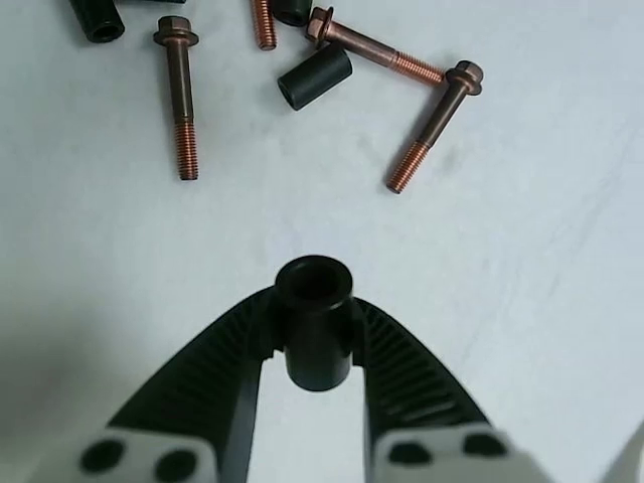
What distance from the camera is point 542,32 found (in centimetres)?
24.0

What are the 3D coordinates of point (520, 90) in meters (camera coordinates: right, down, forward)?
(0.106, -0.076, 0.240)

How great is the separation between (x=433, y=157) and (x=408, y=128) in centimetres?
2.0

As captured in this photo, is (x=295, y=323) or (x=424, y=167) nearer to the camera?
(x=295, y=323)

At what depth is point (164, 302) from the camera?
22.5 cm

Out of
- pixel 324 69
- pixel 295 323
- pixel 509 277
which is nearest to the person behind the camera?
pixel 295 323

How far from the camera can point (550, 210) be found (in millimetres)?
246

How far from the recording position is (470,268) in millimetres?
242

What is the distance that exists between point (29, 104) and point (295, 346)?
0.593 ft

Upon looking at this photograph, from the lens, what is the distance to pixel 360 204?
0.233 m

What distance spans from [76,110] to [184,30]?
6.4 cm

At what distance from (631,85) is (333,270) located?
0.226 m

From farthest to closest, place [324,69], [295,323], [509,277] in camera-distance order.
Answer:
[509,277]
[324,69]
[295,323]

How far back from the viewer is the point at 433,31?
233mm

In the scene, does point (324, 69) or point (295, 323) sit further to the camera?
point (324, 69)

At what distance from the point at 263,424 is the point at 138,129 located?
0.524 feet

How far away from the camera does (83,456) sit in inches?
2.90

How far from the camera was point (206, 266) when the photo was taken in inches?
8.90

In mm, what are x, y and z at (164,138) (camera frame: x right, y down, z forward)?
(-74, -46, 220)

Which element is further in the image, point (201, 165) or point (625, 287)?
point (625, 287)

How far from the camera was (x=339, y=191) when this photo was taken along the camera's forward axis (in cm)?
23.2

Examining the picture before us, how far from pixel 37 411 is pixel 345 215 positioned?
179 millimetres

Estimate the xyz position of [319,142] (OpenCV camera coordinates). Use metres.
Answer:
(0.001, -0.046, 0.229)
